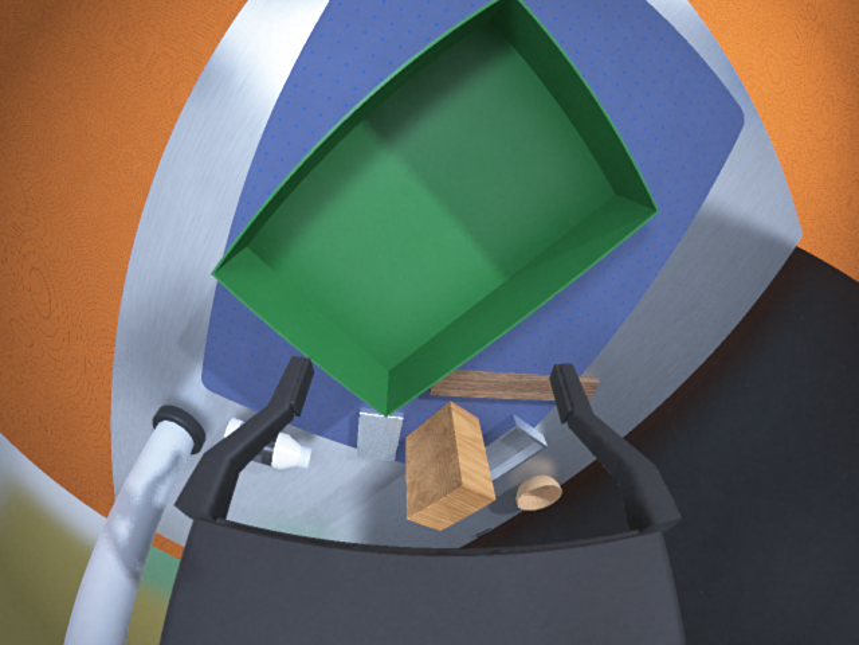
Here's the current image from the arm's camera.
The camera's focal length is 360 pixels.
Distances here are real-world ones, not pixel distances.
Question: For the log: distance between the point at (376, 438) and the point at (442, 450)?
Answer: 10 cm.

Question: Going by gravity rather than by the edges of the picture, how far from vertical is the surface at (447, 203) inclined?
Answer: 90 deg.

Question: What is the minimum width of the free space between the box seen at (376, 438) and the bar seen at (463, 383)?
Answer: 5 cm.

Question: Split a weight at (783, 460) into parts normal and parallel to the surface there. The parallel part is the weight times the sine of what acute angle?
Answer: 90 deg.

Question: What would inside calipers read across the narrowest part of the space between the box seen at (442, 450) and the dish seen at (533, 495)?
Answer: 17 cm.

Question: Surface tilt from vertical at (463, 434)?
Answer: 0 deg.

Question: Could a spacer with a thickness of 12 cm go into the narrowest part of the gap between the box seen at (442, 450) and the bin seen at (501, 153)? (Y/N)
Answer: N.

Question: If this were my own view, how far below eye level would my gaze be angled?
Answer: 60 deg.

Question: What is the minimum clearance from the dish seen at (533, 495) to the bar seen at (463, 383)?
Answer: 16 cm.

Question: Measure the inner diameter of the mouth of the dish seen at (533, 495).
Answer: 7 cm.

